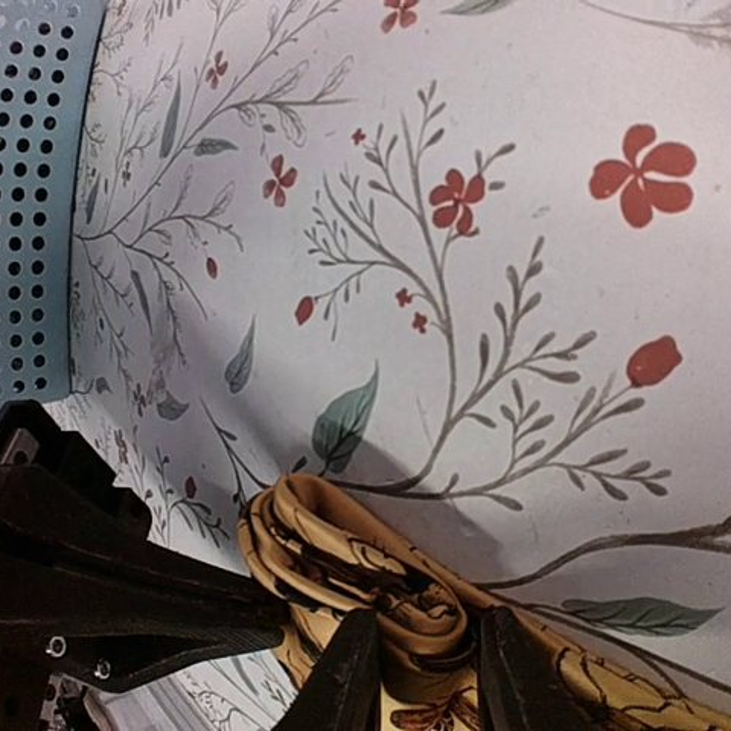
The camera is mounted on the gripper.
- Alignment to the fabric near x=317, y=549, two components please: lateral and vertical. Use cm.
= 2.4 left / 0.7 up
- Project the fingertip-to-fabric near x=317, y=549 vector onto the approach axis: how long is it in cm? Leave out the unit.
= 1.5
